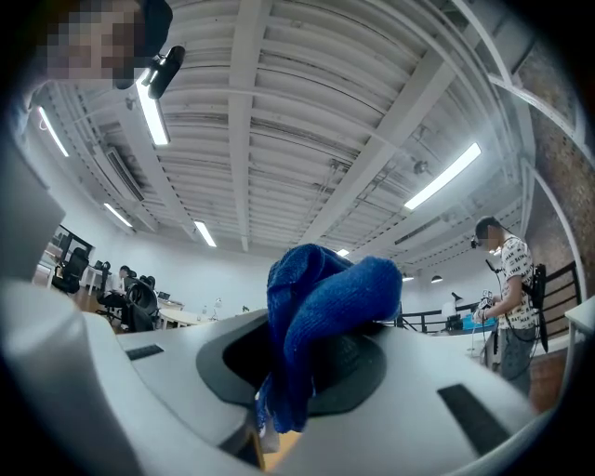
<question>Locate the cloth and estimate the distance from the camera (metres).</question>
<answer>315,316, 0.07 metres</answer>
<question>In terms of distance from the camera, does pixel 337,175 exceed pixel 326,191? True or false?</question>
<answer>False.</answer>
<question>How far away does pixel 377,144 sit from the point where this was shot?</question>
<answer>1.23 metres or so.</answer>
